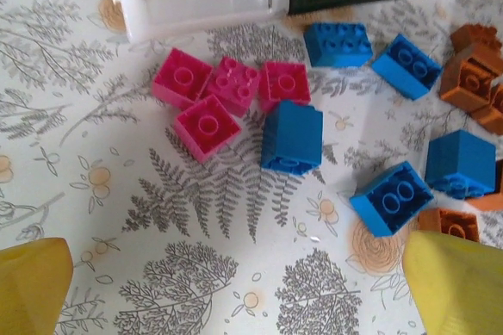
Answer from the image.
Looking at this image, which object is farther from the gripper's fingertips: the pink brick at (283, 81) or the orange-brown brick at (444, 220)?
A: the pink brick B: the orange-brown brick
B: the orange-brown brick
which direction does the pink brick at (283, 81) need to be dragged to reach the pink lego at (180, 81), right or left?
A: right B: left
B: left
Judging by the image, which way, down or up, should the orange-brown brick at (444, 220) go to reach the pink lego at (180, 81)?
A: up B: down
A: up
